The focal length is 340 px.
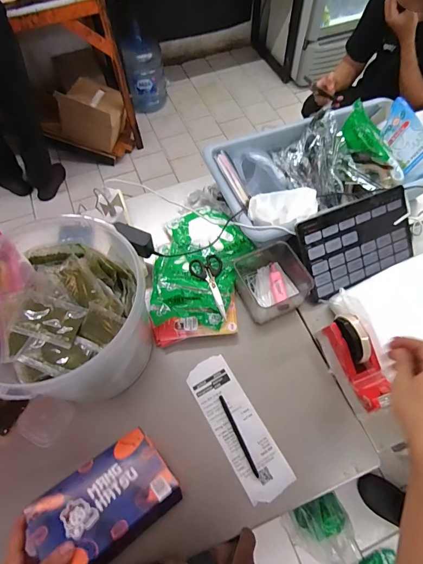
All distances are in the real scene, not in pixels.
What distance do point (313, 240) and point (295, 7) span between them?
2.357m

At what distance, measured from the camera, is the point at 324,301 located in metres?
0.691

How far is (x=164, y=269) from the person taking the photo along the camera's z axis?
0.711 m

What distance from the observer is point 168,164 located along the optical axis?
2.165 metres

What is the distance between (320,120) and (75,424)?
0.810m

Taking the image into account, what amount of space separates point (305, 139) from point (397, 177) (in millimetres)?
226

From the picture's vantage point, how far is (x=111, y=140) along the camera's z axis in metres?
2.021

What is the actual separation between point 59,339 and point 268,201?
0.466m

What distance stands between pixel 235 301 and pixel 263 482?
0.312 metres

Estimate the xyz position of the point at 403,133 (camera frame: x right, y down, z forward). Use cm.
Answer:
(45.1, -34.8, 80.5)

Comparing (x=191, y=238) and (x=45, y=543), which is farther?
(x=191, y=238)

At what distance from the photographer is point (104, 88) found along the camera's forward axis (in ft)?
6.838

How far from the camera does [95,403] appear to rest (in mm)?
605

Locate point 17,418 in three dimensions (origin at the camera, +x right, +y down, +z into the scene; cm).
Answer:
(-34.0, 23.9, 60.1)

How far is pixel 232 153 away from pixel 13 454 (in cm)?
72.7

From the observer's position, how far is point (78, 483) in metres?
0.487

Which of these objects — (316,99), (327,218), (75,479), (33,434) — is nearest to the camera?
(75,479)

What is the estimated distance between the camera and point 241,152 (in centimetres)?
79.6

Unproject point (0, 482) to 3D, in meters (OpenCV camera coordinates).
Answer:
(-0.349, 0.332, 0.568)

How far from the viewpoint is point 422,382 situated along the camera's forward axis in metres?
0.402

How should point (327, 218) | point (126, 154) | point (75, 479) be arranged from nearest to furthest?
1. point (75, 479)
2. point (327, 218)
3. point (126, 154)

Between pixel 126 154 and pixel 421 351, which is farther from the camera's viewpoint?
pixel 126 154

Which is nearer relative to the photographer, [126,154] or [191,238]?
[191,238]
